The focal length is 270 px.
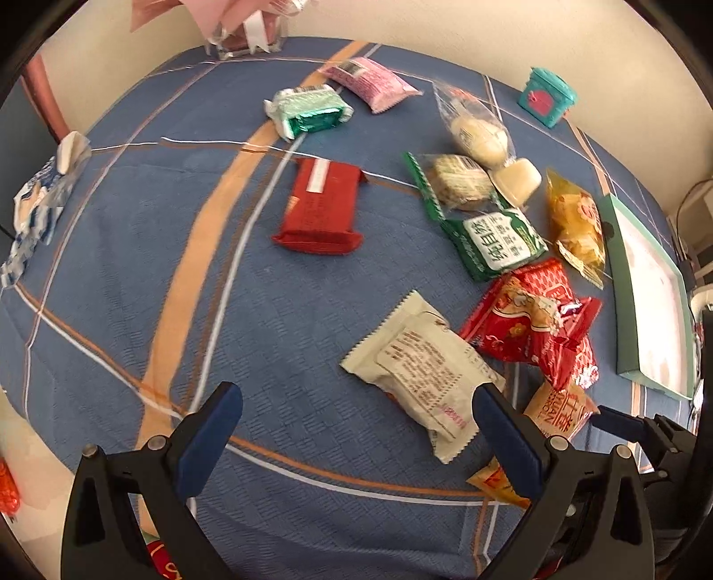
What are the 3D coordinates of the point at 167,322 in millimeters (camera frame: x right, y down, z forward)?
(-115, 10, 140)

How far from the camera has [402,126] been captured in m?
0.239

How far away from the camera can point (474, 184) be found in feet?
0.636

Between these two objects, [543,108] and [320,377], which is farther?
[543,108]

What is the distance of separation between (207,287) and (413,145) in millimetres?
219

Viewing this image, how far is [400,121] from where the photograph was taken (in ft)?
0.795

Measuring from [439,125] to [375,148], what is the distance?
0.347 ft

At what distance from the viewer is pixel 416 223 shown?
0.621 feet

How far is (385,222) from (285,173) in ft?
0.289

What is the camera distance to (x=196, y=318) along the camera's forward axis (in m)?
0.143

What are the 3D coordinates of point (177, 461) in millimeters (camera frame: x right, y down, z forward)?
(-46, 40, 52)

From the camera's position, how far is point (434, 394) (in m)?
0.141

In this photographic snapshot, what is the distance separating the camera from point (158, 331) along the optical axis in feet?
0.451

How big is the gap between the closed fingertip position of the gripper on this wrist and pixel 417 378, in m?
0.037

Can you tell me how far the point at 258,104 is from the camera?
0.231 m

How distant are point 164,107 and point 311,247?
33.6cm

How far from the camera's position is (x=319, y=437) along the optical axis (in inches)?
5.10

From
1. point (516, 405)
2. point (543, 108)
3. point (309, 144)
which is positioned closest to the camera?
point (516, 405)

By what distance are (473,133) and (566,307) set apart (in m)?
0.165

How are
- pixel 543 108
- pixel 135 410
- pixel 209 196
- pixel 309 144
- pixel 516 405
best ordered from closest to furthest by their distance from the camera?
pixel 135 410, pixel 516 405, pixel 209 196, pixel 309 144, pixel 543 108

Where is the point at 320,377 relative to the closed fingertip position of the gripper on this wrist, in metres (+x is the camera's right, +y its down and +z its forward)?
(-0.018, 0.003, 0.011)

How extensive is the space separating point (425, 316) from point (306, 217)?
0.095 metres

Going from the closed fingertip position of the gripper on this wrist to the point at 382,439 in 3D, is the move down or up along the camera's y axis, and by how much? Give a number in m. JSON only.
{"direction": "down", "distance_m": 0.036}

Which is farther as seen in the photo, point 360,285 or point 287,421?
point 360,285

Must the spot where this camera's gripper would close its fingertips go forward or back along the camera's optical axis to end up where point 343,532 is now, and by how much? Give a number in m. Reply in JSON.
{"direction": "back", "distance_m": 0.021}

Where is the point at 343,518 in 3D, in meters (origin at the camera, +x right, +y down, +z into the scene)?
(-0.006, 0.112, 0.113)

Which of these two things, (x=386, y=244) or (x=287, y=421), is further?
(x=386, y=244)
